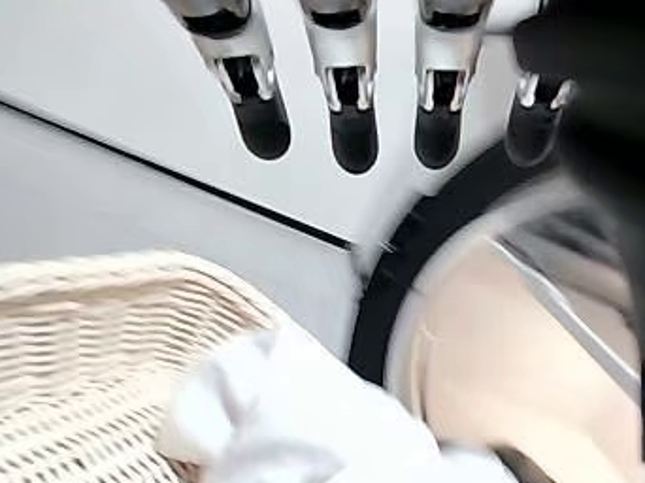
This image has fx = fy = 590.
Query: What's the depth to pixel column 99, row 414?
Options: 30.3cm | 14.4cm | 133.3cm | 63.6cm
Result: 30.3cm
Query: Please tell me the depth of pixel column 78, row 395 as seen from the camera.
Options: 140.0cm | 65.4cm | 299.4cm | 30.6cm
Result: 30.6cm
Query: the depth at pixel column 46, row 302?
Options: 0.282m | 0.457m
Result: 0.282m
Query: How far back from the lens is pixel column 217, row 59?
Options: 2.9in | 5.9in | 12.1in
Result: 5.9in
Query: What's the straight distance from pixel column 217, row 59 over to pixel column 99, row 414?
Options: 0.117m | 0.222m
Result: 0.222m
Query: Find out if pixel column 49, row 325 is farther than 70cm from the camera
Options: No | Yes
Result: No
